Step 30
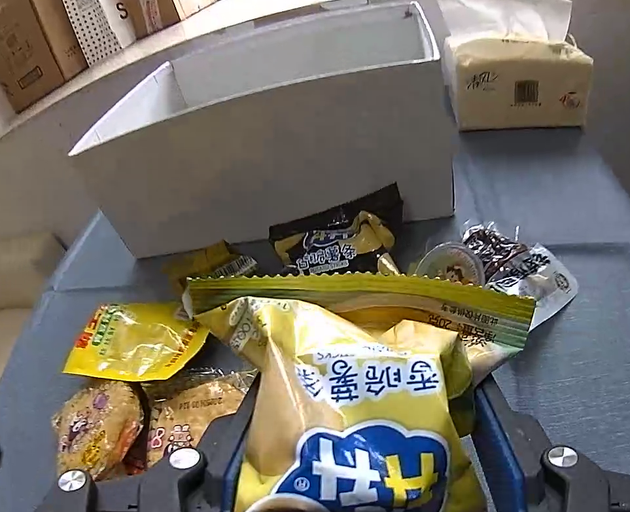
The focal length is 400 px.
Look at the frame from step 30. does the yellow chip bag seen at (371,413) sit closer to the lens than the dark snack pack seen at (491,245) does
yep
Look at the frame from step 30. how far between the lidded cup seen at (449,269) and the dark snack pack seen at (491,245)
4.5 cm
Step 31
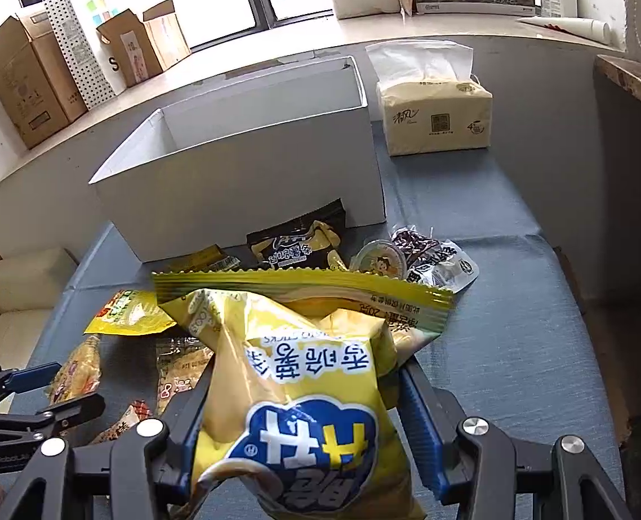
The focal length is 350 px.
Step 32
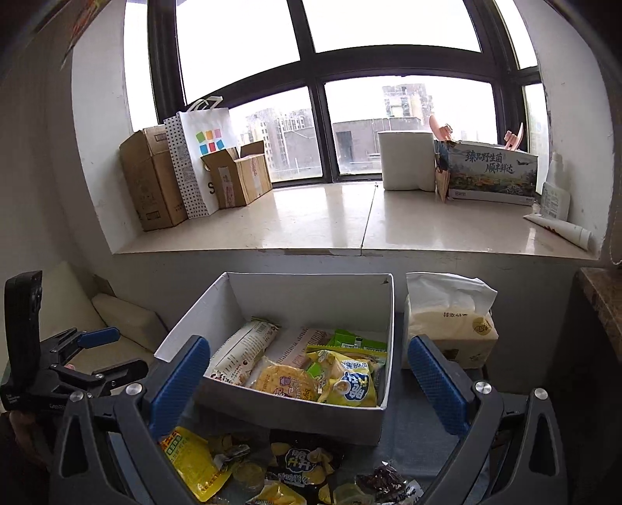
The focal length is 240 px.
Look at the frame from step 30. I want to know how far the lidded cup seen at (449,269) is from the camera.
20.8 cm
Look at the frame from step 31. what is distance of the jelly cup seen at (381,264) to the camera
25.8 cm
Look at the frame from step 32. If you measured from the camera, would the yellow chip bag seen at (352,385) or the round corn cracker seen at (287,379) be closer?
the yellow chip bag
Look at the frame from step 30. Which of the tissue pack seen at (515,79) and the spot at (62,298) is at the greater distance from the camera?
the spot at (62,298)
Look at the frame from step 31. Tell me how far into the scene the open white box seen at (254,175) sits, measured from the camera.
29.4 cm
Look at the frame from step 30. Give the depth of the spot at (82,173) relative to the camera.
28.9 cm
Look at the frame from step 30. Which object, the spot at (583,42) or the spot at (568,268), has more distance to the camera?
the spot at (583,42)
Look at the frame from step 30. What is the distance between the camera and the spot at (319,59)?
39.7 cm
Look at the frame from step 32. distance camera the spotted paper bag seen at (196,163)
70.8 cm
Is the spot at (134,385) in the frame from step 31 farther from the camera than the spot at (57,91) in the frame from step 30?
nope
